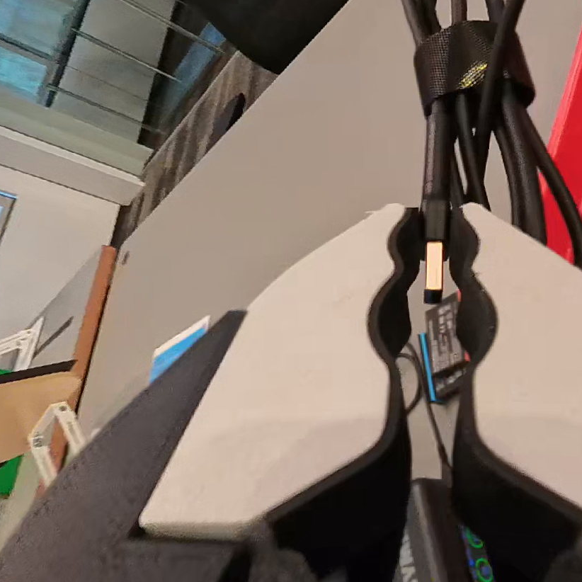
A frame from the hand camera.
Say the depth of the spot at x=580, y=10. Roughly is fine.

36cm

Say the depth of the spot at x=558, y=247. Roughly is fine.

22cm

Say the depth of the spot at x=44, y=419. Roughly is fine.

112cm

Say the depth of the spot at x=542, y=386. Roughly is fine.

7cm

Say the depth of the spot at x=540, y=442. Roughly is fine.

7cm

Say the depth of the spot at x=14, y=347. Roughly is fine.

205cm

